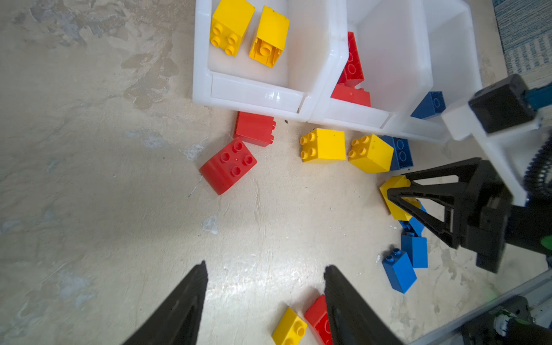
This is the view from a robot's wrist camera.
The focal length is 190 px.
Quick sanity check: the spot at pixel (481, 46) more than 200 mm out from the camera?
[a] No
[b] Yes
b
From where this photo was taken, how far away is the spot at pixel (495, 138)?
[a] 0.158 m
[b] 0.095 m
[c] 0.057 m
a
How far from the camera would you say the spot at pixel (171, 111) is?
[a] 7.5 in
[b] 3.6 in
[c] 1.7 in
a
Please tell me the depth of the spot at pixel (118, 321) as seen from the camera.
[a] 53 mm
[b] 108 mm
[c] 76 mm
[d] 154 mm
d
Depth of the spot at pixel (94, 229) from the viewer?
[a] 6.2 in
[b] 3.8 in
a
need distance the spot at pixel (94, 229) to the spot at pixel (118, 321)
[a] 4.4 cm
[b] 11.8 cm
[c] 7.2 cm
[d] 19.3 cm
c
